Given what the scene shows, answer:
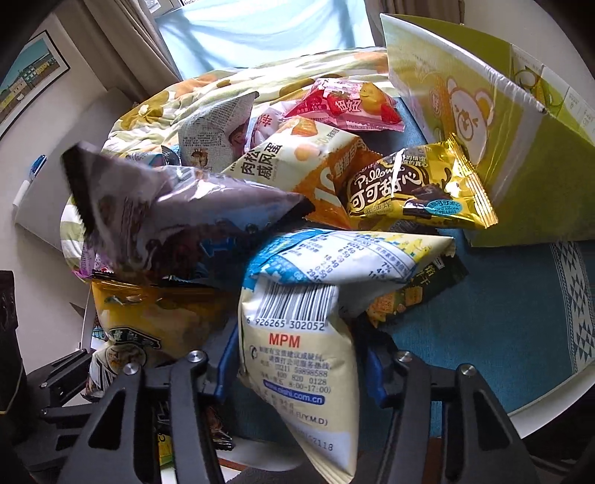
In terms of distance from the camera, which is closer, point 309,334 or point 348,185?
point 309,334

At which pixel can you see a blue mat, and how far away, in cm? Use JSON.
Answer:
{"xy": [483, 335], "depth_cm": 11.9}

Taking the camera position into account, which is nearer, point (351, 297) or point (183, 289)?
point (351, 297)

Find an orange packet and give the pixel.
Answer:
(297,160)

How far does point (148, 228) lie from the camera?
3.64 inches

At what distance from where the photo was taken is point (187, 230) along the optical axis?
0.099m

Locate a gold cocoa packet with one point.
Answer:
(416,190)

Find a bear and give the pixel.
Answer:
(483, 123)

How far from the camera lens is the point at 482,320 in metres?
0.124

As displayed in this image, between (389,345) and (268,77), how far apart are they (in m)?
1.003

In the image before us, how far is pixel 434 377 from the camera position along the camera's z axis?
6.8 cm

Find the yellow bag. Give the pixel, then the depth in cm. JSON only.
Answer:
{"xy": [148, 316], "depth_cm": 12.0}

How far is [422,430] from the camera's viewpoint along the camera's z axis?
43 millimetres

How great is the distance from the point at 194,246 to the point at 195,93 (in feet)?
3.733

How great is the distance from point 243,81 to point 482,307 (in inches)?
42.59

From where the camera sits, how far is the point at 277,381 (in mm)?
80

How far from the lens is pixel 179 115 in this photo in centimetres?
80.2

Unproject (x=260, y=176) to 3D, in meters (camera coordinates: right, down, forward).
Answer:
(-0.025, -0.050, 0.142)

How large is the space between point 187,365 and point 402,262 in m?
0.089

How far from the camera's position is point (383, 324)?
144 mm

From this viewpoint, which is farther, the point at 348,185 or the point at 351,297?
the point at 348,185

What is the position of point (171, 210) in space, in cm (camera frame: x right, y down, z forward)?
(-5.9, -2.0, 9.2)
